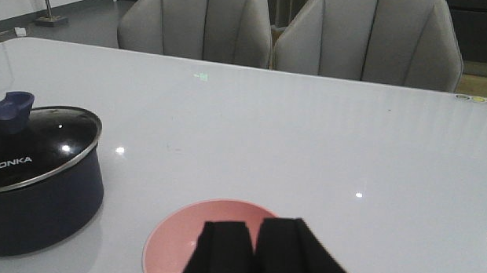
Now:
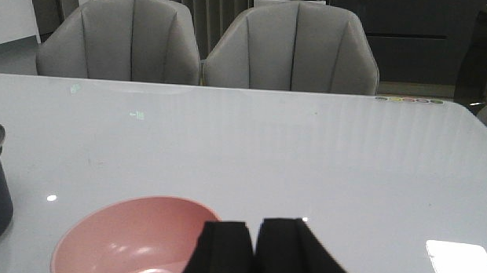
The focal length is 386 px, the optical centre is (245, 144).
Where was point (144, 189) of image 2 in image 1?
[216, 182]
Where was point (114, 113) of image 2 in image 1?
[188, 96]
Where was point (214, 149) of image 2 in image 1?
[283, 144]
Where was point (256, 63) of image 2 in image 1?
[329, 44]
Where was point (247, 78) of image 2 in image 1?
[318, 60]
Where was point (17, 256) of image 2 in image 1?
[108, 238]
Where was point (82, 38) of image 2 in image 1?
[160, 12]
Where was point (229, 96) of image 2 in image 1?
[300, 83]
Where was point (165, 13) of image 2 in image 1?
out of view
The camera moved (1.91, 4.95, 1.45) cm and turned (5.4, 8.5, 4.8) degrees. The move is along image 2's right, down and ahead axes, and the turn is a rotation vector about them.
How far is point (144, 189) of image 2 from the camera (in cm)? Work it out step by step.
Match in image 1: (216, 182)
Lens distortion: small
With the camera's turn undone = (216, 182) rotated by (-5.4, -8.5, -4.8) degrees = (162, 225)
Disparity in y = 225 - 189 = 36 px
Pixels from centre = 225 - 144 = 81 px
Depth = (focal length * move down - pixels from centre * move ahead) / disparity = (386 * 4.95 - 81 * 1.45) / 36 = (1910.7 - 117.45) / 36 = 1793.25 / 36 = 49.8 cm
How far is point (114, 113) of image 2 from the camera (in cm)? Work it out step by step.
Match in image 1: (188, 96)
Lens distortion: small
With the camera's turn undone = (188, 96) rotated by (-5.4, -8.5, -4.8) degrees = (126, 139)
Disparity in y = 139 - 113 = 26 px
Pixels from centre = 139 - 144 = -5 px
Depth = (focal length * move down - pixels from centre * move ahead) / disparity = (386 * 4.95 - (-5) * 1.45) / 26 = (1910.7 - (-7.25)) / 26 = 1917.95 / 26 = 73.8 cm
